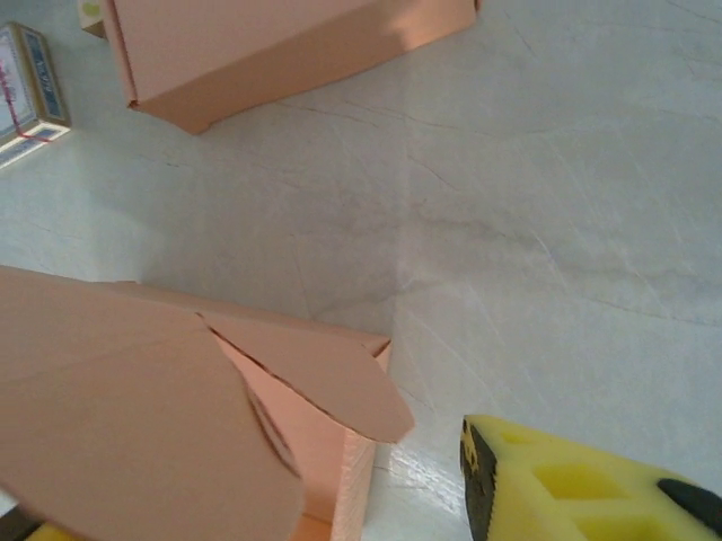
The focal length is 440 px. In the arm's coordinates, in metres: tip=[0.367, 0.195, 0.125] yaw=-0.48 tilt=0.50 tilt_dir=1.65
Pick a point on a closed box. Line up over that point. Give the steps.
Closed box: at (282, 45)
Where the gripper would land: (431, 338)
Gap right in the image ≈ -0.051 m
Gap up in the image ≈ 0.120 m
Image right, in the arm's axes = (cos(yaw), sin(yaw)) = (cos(-0.48), sin(-0.48)) = (0.887, -0.462)
Image up, in the arm's axes = (-sin(yaw), cos(yaw)) = (0.462, 0.887)
Move = gap right × image right + gap up × image up = -0.051 × (0.887, -0.462) + 0.120 × (0.462, 0.887) = (0.010, 0.130) m
Goal = tip + move = (0.367, 0.195) + (0.010, 0.130) = (0.377, 0.325) m
Distance to move = √(0.010² + 0.130²) = 0.130 m
Lined up already (within 0.02 m)? 0.130 ≥ 0.02, so no
